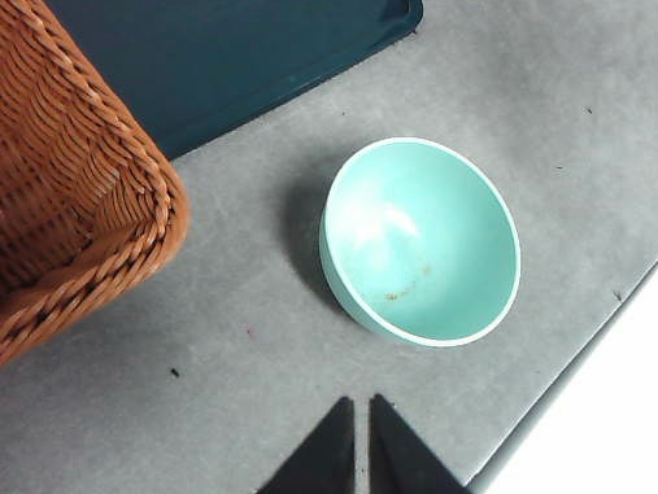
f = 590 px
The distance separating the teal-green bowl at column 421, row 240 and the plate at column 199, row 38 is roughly 7 inches.
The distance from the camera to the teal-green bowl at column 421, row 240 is 15 inches.
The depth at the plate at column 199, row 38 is 14 inches.
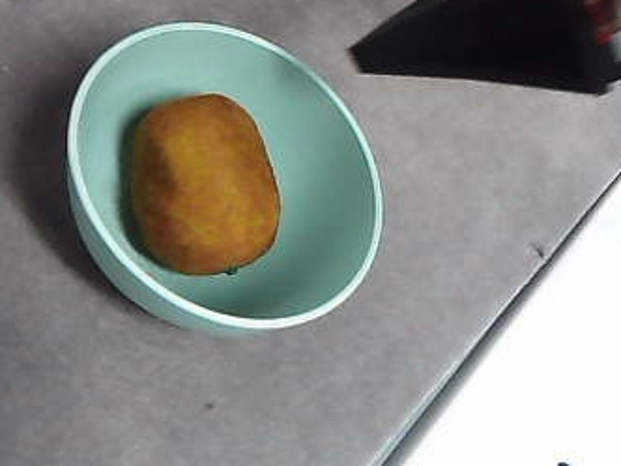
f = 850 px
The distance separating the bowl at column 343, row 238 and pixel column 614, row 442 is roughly 7 inches.
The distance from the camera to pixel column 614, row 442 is 16 inches.
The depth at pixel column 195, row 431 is 12 inches.
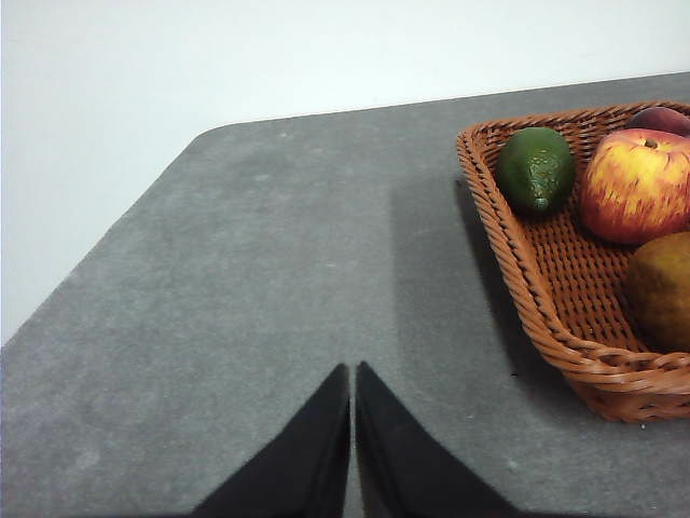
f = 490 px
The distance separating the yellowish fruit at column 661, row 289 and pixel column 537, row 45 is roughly 21 inches.
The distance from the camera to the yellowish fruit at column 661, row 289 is 9 inches.
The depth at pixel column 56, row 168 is 30 inches.
